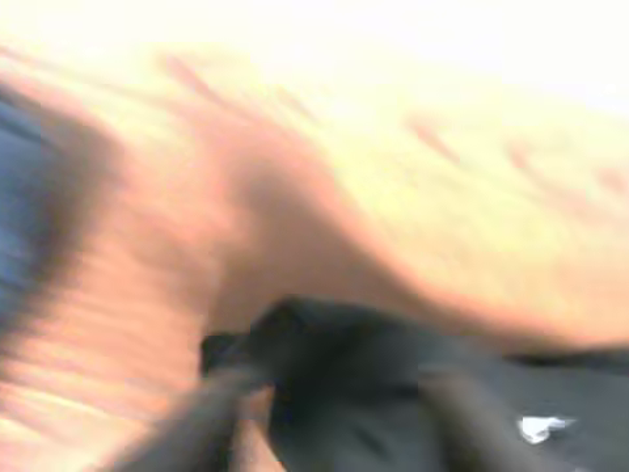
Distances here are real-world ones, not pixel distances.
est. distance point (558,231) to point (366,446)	242 millimeters.
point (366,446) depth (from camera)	237 millimeters.
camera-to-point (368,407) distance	244 millimeters.
